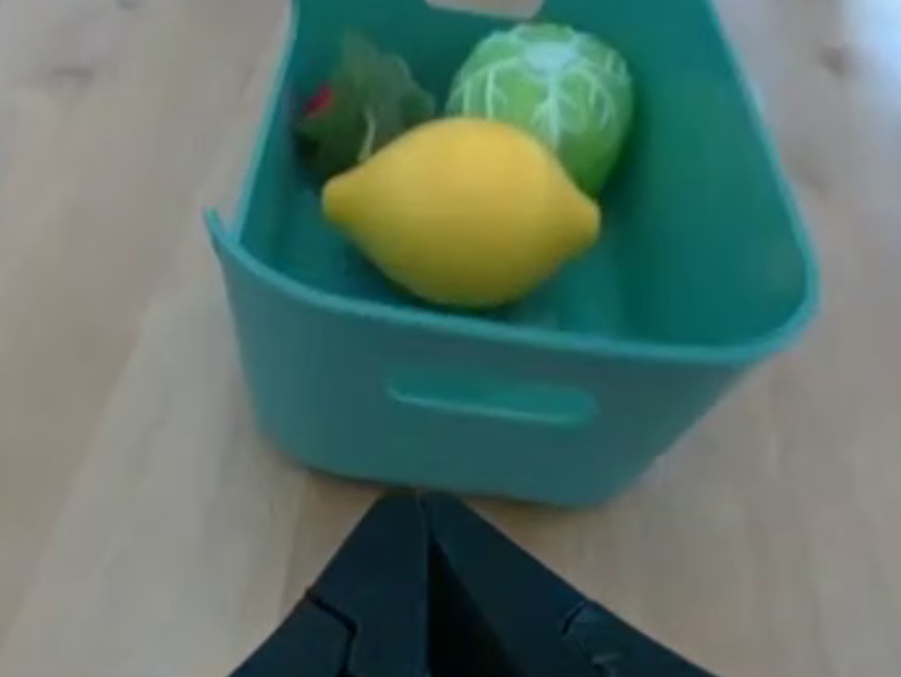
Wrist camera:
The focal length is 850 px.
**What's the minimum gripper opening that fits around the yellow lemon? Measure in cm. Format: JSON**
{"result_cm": 4.6}

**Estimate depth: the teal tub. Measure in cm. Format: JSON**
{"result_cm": 14.9}

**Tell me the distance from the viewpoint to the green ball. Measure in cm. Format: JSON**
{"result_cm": 21.3}

